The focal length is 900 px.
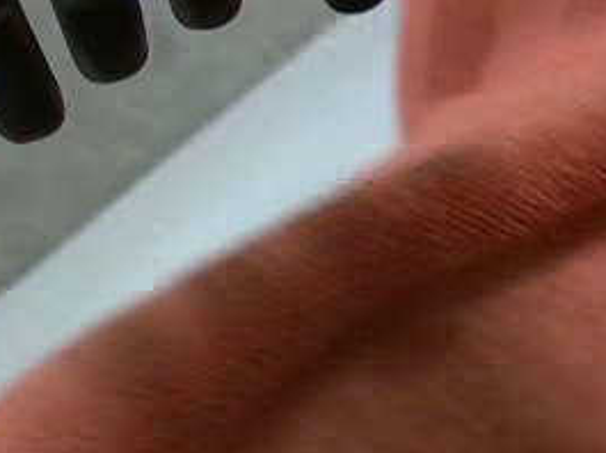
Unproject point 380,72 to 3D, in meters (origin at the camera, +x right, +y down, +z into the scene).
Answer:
(0.048, -0.092, 0.554)

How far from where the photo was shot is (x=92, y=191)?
67.7cm

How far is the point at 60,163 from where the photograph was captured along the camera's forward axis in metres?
0.66

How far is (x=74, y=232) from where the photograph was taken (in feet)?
2.19

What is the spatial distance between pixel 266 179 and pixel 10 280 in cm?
24.2

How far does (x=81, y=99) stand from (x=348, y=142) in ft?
0.91

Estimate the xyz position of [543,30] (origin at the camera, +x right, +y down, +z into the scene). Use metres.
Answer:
(0.105, -0.084, 0.395)

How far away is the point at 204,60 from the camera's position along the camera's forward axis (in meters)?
0.73

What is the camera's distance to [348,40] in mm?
692

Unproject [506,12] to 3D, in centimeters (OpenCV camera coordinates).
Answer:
(8.9, -9.3, 40.0)

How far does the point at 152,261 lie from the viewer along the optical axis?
0.49m

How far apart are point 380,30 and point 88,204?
246 millimetres

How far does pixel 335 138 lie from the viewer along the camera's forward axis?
1.612ft

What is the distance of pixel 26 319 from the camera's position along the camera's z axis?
54.4 centimetres

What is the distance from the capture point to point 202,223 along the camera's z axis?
0.50 m
